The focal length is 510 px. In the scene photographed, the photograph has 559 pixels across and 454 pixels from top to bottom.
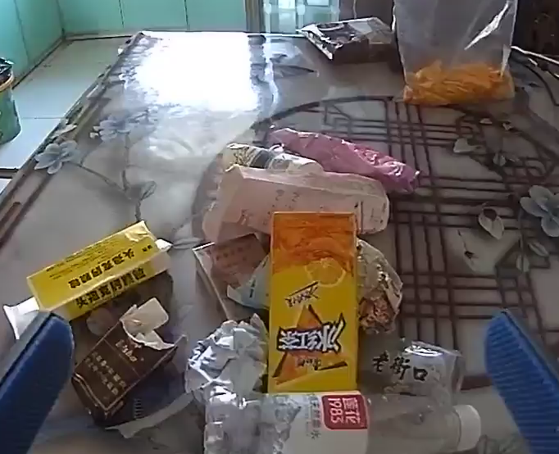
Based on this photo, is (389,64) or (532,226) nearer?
(532,226)

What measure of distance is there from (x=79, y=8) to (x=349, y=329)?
2992 mm

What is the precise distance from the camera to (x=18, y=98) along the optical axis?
7.422 feet

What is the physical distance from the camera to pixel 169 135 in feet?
1.943

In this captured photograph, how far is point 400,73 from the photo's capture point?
0.708 m

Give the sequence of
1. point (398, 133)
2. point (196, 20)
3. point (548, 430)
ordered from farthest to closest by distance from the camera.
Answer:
point (196, 20)
point (398, 133)
point (548, 430)

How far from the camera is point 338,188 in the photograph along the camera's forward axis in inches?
16.89

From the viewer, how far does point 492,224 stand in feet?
1.522

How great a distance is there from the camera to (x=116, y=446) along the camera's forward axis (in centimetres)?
31.2

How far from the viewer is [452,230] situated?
0.461m

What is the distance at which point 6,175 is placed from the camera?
178.7cm

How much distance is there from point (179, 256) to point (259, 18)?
1.021 m

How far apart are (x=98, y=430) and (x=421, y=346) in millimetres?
230

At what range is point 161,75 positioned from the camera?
2.348ft

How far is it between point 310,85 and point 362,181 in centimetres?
28.2

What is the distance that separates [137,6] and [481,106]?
8.373 ft

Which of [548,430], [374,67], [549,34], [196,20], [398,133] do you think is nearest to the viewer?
[548,430]

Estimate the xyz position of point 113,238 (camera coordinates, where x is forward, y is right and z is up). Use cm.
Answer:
(39.1, -13.3, -1.1)

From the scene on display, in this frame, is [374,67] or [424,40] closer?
[424,40]

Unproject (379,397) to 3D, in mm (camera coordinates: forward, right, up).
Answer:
(323, 67, -116)

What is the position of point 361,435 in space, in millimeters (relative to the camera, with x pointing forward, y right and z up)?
(254, 43, -113)

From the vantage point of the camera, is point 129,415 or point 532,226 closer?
point 129,415

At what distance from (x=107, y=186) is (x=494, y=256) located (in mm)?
399
